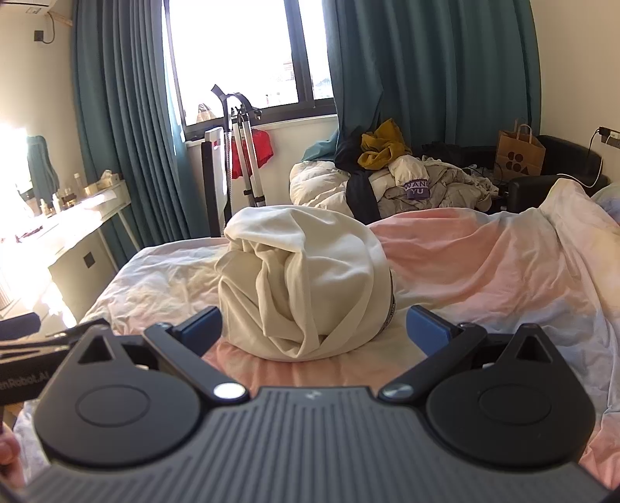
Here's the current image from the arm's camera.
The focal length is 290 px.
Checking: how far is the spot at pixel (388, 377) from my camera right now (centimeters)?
36.8 centimeters
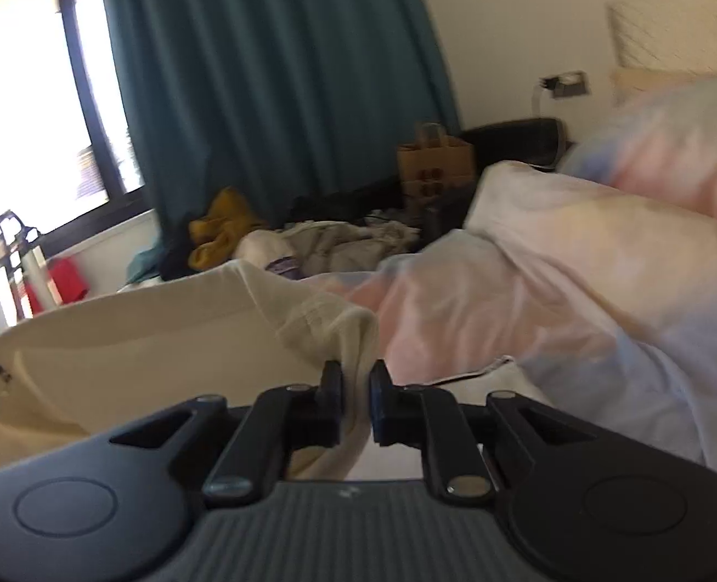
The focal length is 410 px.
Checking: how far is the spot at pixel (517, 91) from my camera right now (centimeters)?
150.1 centimeters
